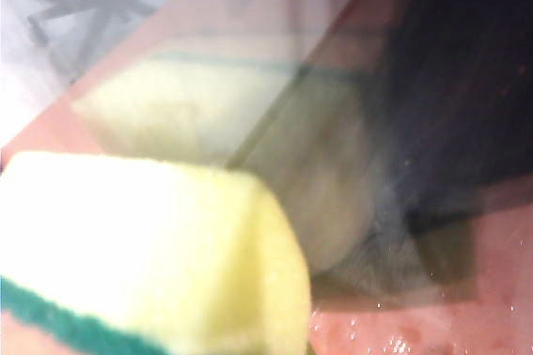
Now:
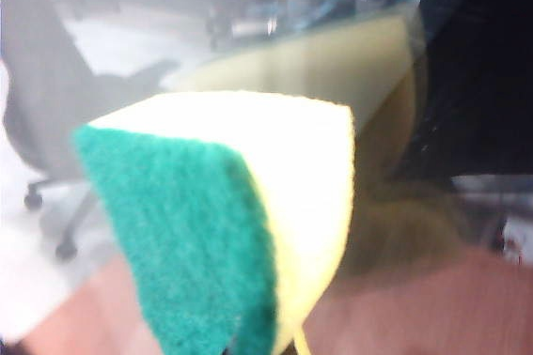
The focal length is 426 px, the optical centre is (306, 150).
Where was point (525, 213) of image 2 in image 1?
out of view
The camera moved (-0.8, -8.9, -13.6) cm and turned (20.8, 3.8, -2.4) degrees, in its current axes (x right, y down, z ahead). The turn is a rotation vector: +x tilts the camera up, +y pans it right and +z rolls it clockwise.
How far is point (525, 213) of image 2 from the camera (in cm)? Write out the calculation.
In image 1: out of view, so can't triangulate
Estimated depth ≈ 79.1 cm
